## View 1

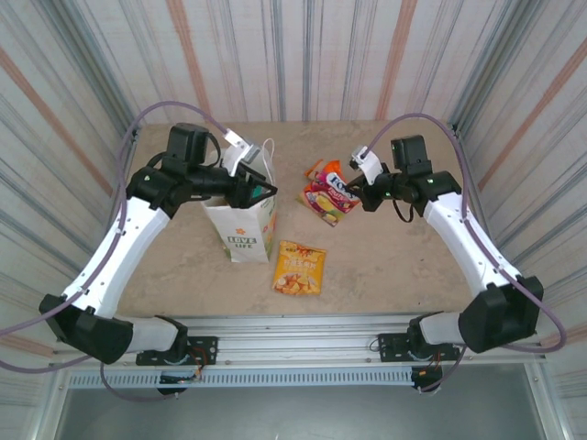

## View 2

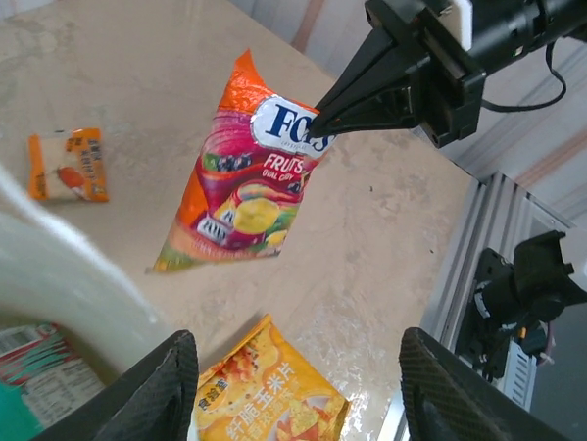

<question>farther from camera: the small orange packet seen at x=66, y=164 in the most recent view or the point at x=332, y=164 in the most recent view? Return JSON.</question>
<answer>{"estimate": "point at x=332, y=164 in the most recent view"}</answer>
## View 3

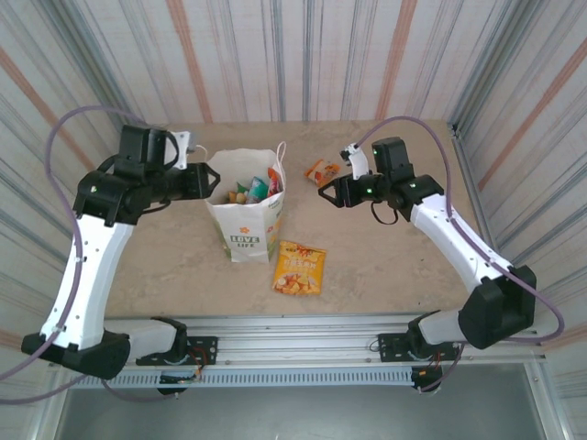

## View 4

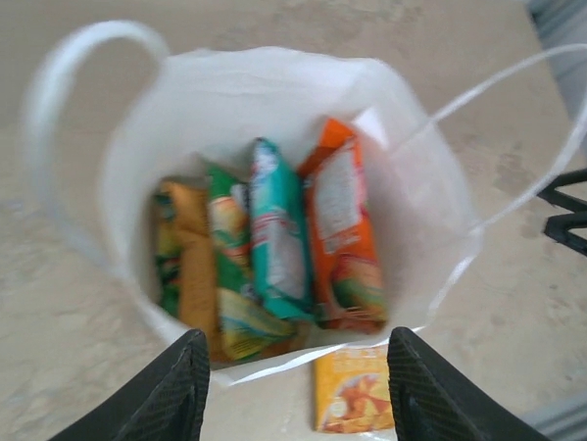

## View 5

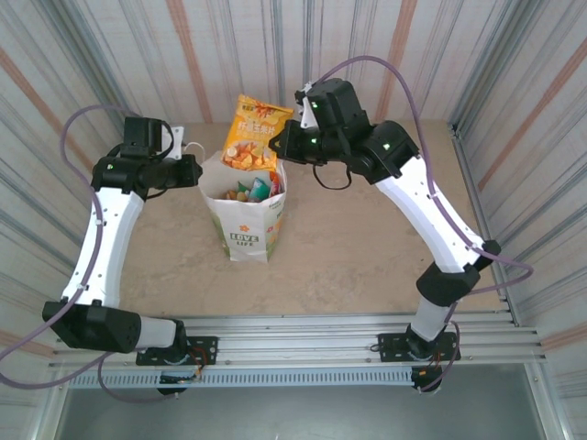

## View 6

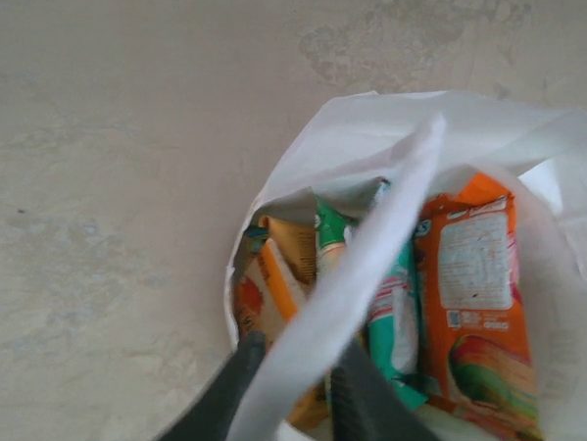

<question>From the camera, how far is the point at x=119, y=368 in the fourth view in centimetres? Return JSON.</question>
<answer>{"estimate_cm": 37.4}</answer>
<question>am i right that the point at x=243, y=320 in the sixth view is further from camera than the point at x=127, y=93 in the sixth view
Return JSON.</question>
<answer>{"estimate": false}</answer>
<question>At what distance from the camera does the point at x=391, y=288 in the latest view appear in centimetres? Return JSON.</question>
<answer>{"estimate_cm": 25.5}</answer>
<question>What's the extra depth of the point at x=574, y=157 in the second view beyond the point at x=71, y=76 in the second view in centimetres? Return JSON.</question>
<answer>{"estimate_cm": 16.1}</answer>
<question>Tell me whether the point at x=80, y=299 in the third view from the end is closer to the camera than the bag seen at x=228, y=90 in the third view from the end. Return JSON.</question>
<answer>{"estimate": false}</answer>
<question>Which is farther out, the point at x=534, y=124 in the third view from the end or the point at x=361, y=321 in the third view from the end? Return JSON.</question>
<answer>{"estimate": "point at x=534, y=124 in the third view from the end"}</answer>
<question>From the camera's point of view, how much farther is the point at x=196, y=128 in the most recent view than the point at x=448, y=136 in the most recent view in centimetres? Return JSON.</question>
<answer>{"estimate_cm": 16.4}</answer>
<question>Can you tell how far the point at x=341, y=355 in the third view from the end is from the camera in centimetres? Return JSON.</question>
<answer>{"estimate_cm": 43.2}</answer>
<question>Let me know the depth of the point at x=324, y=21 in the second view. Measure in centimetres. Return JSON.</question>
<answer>{"estimate_cm": 72.4}</answer>
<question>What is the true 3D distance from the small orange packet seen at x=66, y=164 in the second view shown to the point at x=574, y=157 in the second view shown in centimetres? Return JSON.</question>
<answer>{"estimate_cm": 79.2}</answer>
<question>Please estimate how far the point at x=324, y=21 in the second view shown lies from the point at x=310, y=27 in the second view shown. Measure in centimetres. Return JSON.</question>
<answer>{"estimate_cm": 3.5}</answer>
